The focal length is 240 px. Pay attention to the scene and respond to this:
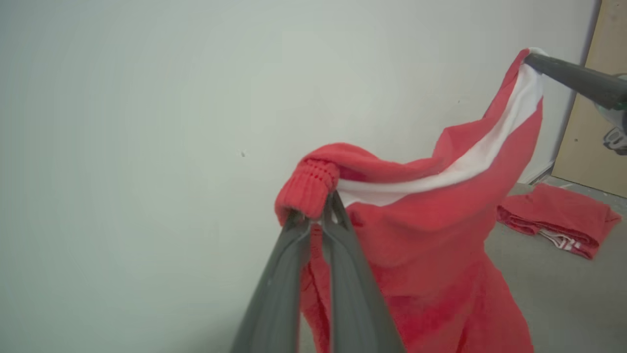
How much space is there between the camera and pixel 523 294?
353 mm

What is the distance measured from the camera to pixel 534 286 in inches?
14.24

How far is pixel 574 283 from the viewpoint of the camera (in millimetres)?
351

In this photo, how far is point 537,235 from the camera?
44.7 cm
